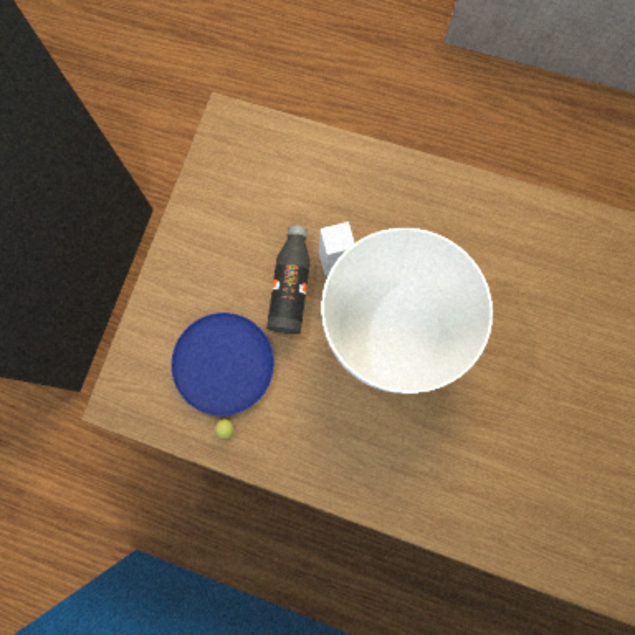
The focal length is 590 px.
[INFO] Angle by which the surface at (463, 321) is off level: 78°
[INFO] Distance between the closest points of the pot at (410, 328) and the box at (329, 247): 0.3 inches
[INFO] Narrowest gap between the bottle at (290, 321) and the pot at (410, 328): 1.7 inches
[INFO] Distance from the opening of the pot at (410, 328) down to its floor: 5.9 inches
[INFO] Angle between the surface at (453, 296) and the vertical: 13°
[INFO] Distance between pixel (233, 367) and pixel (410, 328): 10.7 inches
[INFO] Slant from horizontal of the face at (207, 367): 0°
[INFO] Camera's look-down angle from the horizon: 79°
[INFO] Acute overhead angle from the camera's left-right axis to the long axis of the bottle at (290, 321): 83°
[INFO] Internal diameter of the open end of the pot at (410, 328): 8.1 inches
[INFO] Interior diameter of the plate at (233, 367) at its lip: 6.0 inches
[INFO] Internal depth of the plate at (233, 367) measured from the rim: 0.5 inches
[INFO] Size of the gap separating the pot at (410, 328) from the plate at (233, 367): 3.7 inches
